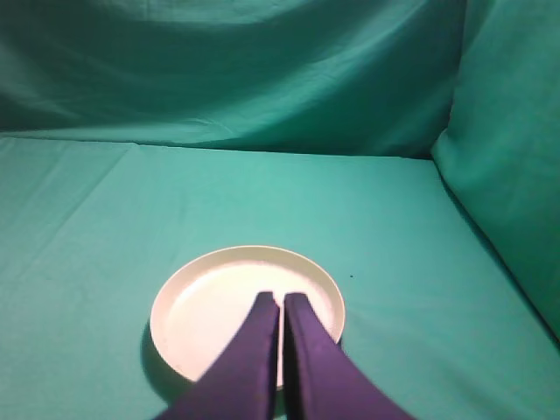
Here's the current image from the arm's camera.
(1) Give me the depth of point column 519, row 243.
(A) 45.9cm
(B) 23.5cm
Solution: (A)
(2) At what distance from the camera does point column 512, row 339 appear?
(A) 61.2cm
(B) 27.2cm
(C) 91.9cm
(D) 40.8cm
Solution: (D)
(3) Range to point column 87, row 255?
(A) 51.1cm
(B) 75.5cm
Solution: (A)
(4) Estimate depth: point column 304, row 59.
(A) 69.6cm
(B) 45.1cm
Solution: (A)
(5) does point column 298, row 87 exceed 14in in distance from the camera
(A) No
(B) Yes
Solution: (B)
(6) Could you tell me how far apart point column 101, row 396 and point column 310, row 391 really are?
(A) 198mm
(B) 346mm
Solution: (B)
